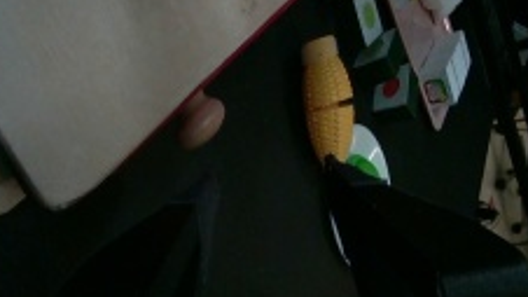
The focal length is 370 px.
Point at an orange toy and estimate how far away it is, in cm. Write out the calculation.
Location: (328, 87)
Edges: (304, 101), (350, 96)
Apparent size = sqrt((350 - 304)^2 + (101 - 96)^2) = 46 px
True size ≈ 3.5 cm
Distance from the camera = focal length * true size / apparent size = 370 * 3.5 / 46 = 28.2 cm
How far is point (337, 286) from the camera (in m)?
0.296
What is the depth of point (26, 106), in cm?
7.1
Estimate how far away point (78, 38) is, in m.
0.079
